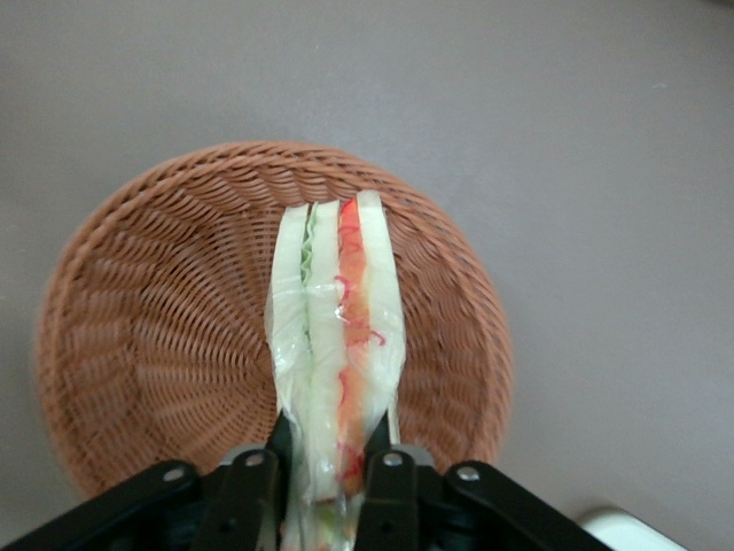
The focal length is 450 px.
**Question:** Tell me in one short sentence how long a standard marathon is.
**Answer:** A standard marathon is about 42.2 kilometres long.

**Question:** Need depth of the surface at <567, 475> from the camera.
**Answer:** 34.5 cm from the camera.

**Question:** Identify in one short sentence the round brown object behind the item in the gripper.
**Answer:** It is a woven wicker basket.

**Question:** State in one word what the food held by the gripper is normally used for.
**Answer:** Eating

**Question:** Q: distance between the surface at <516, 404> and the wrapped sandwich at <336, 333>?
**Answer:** Best guess: 23.8 cm.

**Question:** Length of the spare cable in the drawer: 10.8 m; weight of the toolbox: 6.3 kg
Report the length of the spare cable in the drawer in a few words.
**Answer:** 10.8 m

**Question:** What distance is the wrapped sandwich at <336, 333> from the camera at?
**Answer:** Looks like 14.7 cm.

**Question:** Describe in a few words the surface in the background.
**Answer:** A plain grey surface

